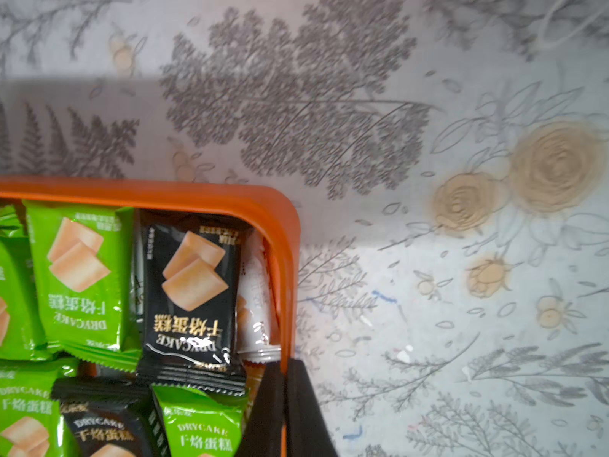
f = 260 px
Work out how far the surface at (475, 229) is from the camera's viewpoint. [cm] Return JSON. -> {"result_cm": 13}
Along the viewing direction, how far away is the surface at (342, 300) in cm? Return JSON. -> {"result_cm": 14}
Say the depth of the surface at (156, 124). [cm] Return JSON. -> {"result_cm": 13}
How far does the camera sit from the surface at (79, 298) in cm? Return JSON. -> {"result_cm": 11}
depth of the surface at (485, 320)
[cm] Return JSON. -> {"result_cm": 14}
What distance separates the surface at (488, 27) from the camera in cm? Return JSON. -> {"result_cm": 12}
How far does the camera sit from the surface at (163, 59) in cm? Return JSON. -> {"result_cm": 12}
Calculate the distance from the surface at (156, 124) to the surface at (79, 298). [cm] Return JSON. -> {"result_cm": 9}
